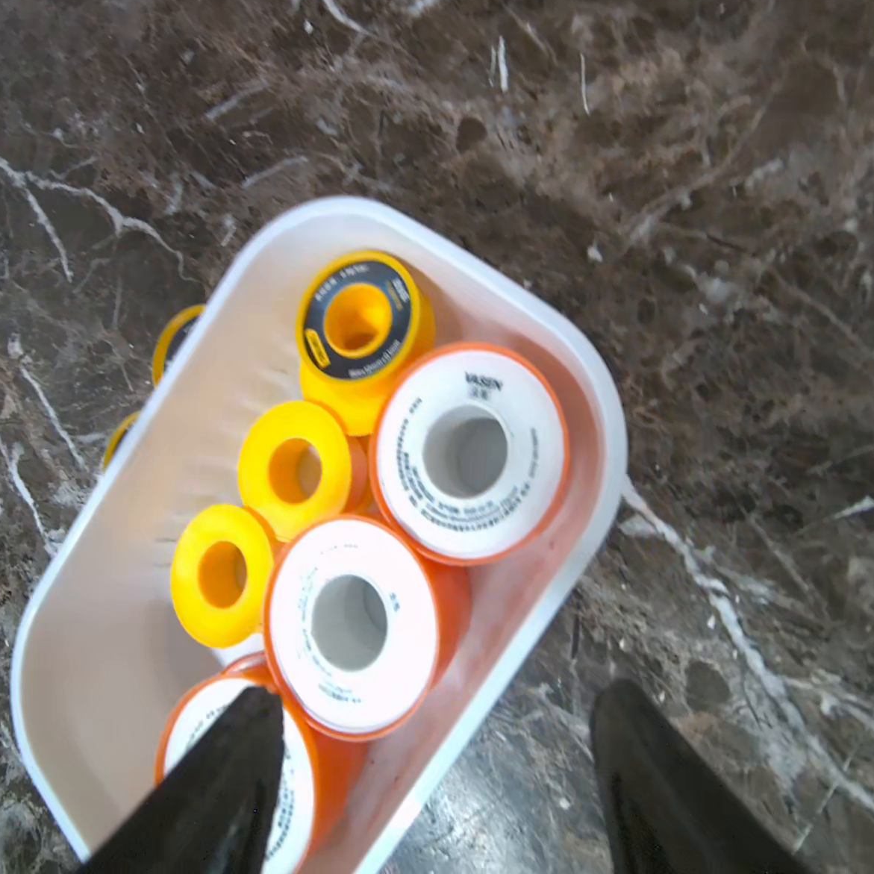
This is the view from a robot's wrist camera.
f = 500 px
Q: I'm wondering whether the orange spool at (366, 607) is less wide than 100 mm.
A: Yes.
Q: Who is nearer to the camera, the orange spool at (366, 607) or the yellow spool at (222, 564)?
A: The orange spool.
